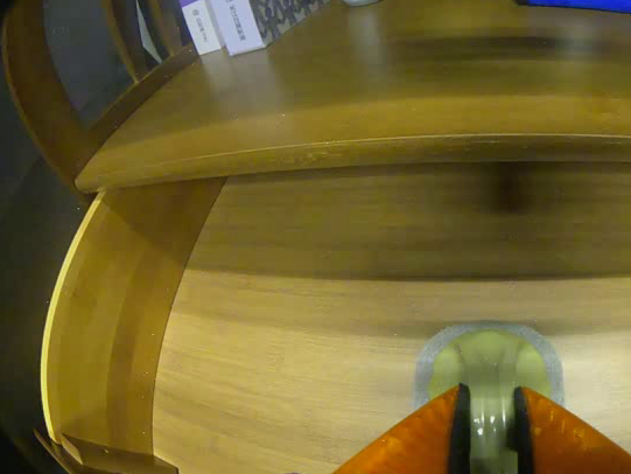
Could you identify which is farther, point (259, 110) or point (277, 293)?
point (277, 293)

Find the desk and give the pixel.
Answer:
(492,117)

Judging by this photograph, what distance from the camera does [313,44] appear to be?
9.00 inches

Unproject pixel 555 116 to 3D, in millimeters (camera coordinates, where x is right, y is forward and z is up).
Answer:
(80, 109, 51)

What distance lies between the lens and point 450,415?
0.364ft

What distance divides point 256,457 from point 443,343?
14.2 cm

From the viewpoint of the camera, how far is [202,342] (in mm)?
258

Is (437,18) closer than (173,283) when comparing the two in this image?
Yes

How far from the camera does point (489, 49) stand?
0.156m

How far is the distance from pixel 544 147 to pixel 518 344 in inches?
4.00

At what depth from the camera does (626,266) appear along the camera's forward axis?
0.162m

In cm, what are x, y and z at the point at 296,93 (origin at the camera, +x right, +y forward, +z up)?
(-1.5, 18.0, 7.9)

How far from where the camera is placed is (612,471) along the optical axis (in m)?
0.055

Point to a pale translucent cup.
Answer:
(489, 361)

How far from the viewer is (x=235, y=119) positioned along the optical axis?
186mm

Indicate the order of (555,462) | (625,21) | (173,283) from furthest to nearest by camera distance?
(173,283) → (625,21) → (555,462)

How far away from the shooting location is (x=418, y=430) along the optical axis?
10.4 cm

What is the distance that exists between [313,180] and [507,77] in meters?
0.193

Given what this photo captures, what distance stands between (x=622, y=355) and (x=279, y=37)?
1.110 ft
